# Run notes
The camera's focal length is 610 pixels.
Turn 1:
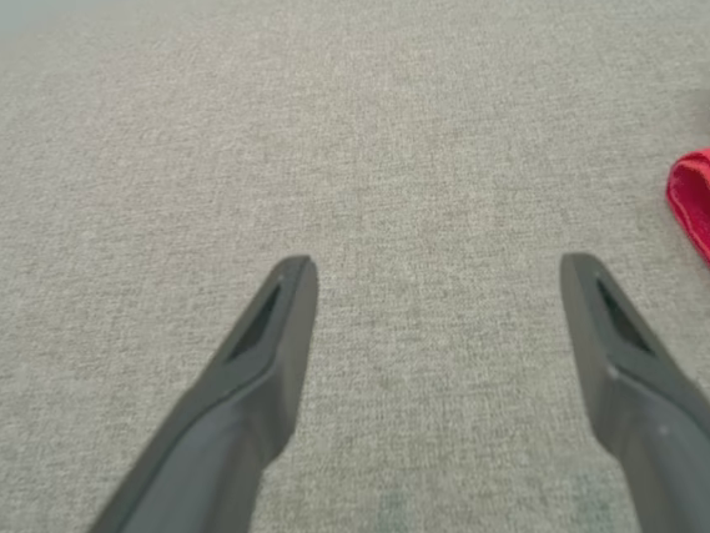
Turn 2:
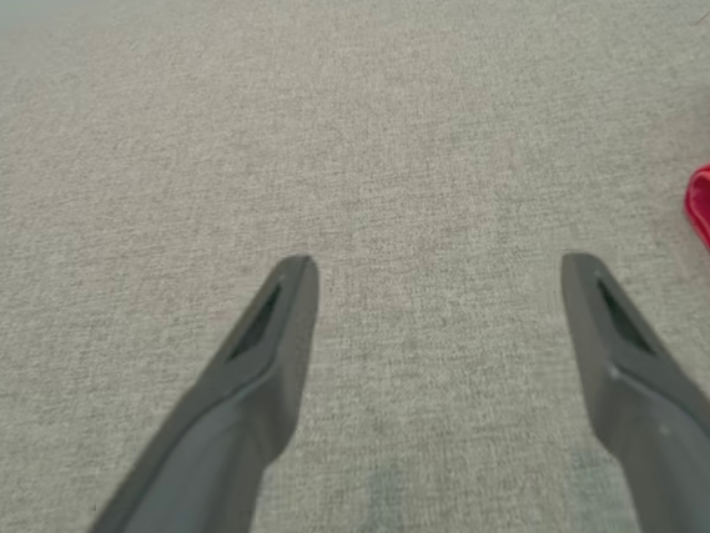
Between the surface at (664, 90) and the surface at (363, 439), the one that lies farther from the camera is the surface at (664, 90).
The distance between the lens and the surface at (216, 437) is 7.4 cm.
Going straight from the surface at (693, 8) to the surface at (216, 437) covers 26.7 cm.
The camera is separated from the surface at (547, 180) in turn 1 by 20.3 cm.
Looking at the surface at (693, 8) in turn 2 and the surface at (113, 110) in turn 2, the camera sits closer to the surface at (693, 8) in turn 2.
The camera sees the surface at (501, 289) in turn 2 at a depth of 16.8 cm.
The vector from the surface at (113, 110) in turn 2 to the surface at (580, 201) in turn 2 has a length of 20.9 cm.
